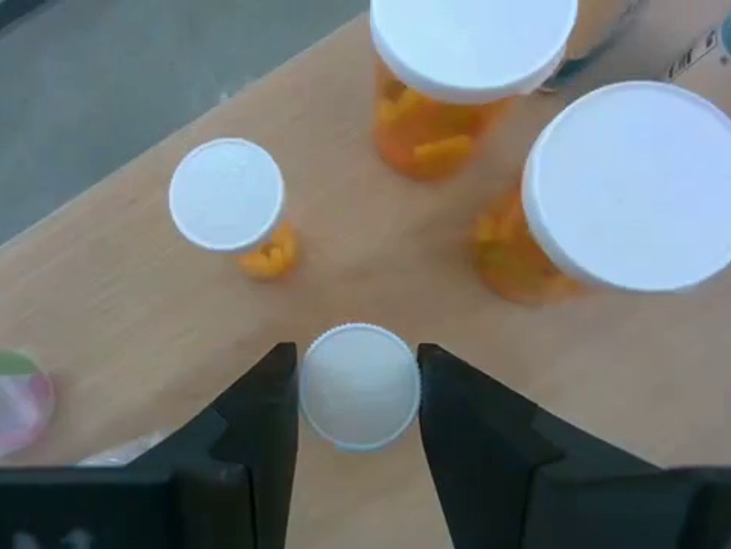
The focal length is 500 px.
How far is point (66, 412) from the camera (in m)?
0.166
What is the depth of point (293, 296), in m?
0.167
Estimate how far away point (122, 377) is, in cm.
16.6
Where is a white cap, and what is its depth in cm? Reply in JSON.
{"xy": [354, 386], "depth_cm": 10.2}
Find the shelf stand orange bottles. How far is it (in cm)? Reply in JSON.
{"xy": [227, 206], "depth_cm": 10.9}
